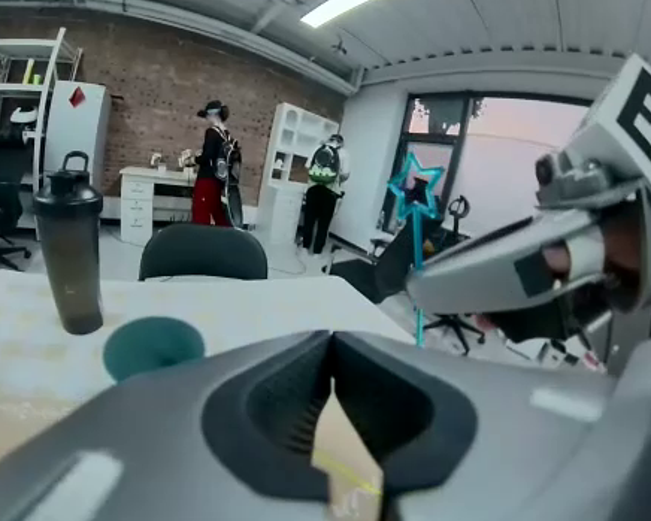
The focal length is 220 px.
Q: what is distance of the point at [241, 99] to the camera
Options: 1.69 m | 2.40 m
A: 2.40 m
Q: Give the depth of the point at [147, 303] relative to the camera.
Options: 0.32 m | 0.15 m
A: 0.32 m
Q: The point at [477, 126] is further than the point at [462, 75] by how much?
Options: 0.19 m | 0.33 m | 0.58 m
A: 0.33 m
Q: Please report the distance between the lens and the cup @ [154, 348].
Options: 0.12 m | 0.17 m
A: 0.17 m
Q: Kindly provide the distance between the cup @ [154, 348] and the point at [462, 75].
Options: 1.62 m | 3.31 m
A: 3.31 m
Q: In terms of distance to the camera, which is greater: the point at [388, 127] or the point at [369, 21]?
Options: the point at [388, 127] | the point at [369, 21]
A: the point at [388, 127]
Q: What's the straight distance from the point at [369, 21] over to the point at [147, 303]?
Options: 6.28 m | 26.06 m | 3.08 m | 12.79 m
A: 3.08 m
